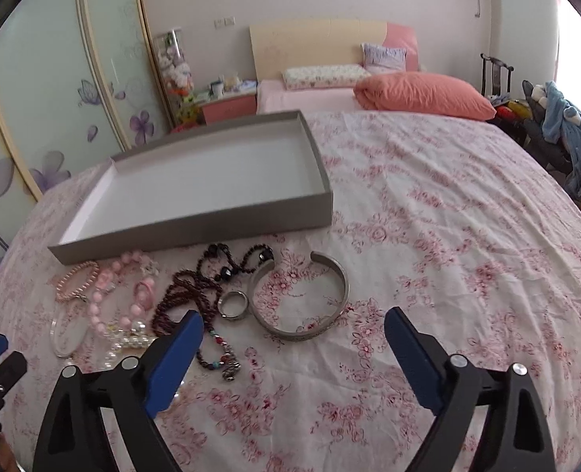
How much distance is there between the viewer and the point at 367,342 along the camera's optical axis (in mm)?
133

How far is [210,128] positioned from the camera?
32.3cm

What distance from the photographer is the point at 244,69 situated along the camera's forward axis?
5.759ft

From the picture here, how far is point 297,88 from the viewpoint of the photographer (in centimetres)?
149.6

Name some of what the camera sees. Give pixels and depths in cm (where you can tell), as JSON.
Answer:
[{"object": "silver ring", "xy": [234, 304]}, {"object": "silver cuff", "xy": [300, 300], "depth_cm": 15.9}, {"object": "black bead string", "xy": [231, 259]}, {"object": "orange pillow", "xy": [421, 93], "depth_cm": 87.6}, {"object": "empty grey tray", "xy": [199, 228], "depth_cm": 18.6}]

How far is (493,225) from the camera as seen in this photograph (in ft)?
0.60

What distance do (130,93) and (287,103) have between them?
1173 millimetres

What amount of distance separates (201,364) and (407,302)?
0.14 meters

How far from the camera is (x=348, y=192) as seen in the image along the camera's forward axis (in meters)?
0.23

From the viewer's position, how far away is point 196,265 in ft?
0.62

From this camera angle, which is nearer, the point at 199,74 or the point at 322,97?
the point at 322,97

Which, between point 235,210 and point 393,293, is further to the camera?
point 235,210

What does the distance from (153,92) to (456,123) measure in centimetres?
220.3

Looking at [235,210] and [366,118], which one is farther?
[366,118]

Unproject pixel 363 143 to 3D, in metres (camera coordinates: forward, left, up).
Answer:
(0.298, -0.096, 0.123)

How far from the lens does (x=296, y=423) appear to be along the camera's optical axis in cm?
10.5

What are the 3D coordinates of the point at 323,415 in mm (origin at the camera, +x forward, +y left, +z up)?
(107, -18, -98)

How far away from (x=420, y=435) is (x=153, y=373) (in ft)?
0.45
